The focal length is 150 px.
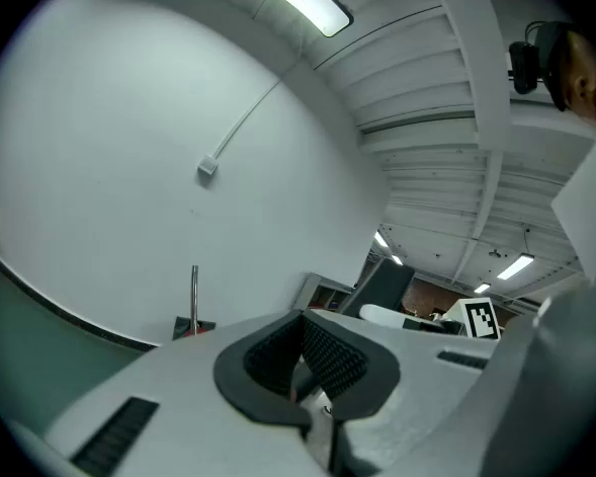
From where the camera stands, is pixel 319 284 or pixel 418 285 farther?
pixel 418 285

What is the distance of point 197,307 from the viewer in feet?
2.815

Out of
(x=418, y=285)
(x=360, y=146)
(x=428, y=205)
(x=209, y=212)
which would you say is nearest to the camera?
(x=209, y=212)

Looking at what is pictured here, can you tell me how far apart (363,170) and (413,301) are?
552.5cm

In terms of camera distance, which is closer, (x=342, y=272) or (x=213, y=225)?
(x=213, y=225)

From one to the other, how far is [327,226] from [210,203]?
37.82 inches

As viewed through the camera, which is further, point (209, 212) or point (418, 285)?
point (418, 285)

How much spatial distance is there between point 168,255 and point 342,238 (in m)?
1.452

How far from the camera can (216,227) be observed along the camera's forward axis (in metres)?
0.845

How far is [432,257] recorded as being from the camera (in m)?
3.420

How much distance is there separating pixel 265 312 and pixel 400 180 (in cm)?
227.0

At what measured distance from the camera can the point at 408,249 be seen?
154.39 inches

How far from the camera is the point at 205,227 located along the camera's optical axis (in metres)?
0.812

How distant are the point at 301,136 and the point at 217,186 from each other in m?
0.712

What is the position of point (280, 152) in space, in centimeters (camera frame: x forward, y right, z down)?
(96.7, -12.0, -59.2)

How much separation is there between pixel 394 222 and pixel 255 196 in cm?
325.3

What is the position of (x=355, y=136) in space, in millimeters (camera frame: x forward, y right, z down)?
(1349, 591, -1063)

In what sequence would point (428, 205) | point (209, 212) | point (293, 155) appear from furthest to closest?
point (428, 205), point (293, 155), point (209, 212)

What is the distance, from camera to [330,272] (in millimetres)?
1543

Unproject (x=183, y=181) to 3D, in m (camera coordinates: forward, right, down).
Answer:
(0.686, -0.614, -0.304)

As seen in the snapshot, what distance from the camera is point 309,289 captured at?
1226mm

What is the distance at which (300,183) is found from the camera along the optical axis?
43.75 inches

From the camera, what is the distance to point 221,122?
70.6 centimetres
